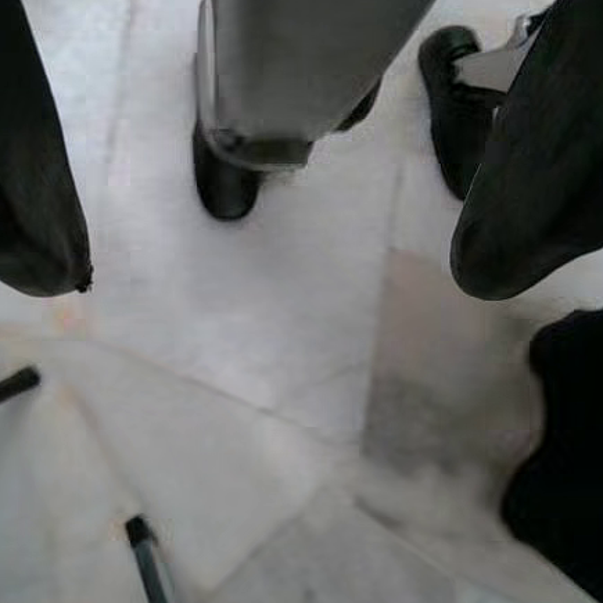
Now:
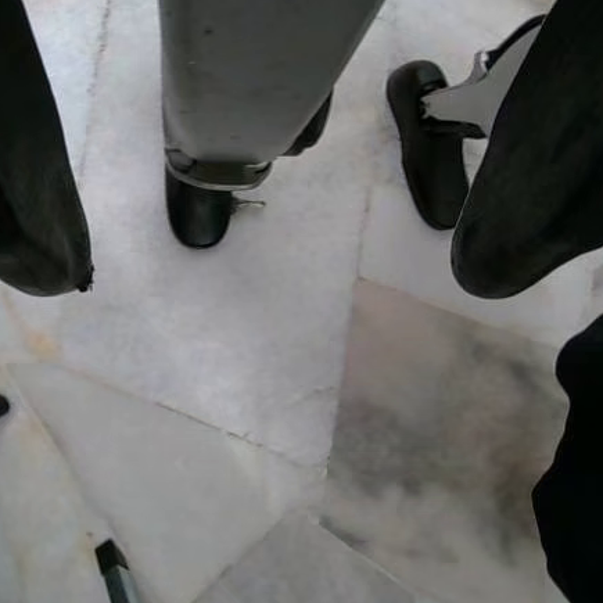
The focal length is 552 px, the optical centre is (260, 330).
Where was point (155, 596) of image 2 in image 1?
[185, 575]
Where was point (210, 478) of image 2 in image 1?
[239, 455]
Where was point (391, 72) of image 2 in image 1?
[423, 39]
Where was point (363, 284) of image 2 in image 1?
[395, 256]
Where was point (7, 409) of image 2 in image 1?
[36, 382]
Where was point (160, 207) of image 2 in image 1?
[188, 179]
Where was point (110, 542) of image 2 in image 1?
[140, 518]
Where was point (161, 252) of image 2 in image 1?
[189, 225]
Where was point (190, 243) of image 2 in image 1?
[219, 215]
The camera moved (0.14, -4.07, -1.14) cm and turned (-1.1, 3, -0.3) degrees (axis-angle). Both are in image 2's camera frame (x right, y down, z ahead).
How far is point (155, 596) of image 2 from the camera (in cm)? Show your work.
Match in image 1: (185, 575)
Lens distortion: small
With the camera's turn undone = (185, 575) rotated by (1.1, -3, 0.3) degrees = (155, 564)
Disparity in y = 564 - 596 = -32 px
Pixels from centre = 564 - 330 = 234 px
Depth = (focal length * move down - pixels from centre * move ahead) / disparity = (552 * (-4.07) - 234 * (-1.14)) / (-32) = (-2246.64 - (-266.76)) / (-32) = -1979.88 / (-32) = 61.9 cm
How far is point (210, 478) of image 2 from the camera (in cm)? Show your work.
Match in image 1: (239, 455)
Lens distortion: small
With the camera's turn undone = (239, 455) rotated by (1.1, -3, 0.3) degrees = (209, 444)
Disparity in y = 444 - 478 = -34 px
Pixels from centre = 444 - 330 = 114 px
Depth = (focal length * move down - pixels from centre * move ahead) / disparity = (552 * (-4.07) - 114 * (-1.14)) / (-34) = (-2246.64 - (-129.96)) / (-34) = -2116.68 / (-34) = 62.3 cm
